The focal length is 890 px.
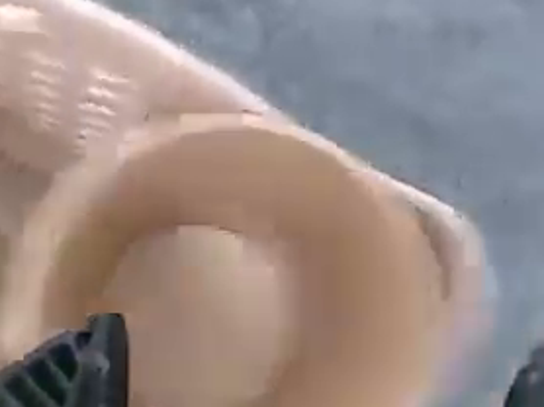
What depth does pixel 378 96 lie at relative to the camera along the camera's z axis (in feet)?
1.128

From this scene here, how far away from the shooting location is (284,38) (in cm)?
33.8

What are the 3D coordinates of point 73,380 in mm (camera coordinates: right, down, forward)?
(-26, 24, 116)

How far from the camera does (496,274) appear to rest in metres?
0.345

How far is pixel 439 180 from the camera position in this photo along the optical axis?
345 mm

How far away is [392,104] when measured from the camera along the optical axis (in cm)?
34.5

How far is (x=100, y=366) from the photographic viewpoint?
0.118 metres

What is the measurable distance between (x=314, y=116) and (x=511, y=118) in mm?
77

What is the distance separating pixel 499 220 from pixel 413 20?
8.3 centimetres

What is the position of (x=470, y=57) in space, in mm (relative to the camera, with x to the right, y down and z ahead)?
(76, -56, 353)

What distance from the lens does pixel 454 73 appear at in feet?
1.152

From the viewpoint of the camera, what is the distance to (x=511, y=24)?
0.359 m

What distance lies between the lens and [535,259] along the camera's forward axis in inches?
13.77

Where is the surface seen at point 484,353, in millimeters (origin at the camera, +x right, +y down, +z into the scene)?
(78, 55, 341)
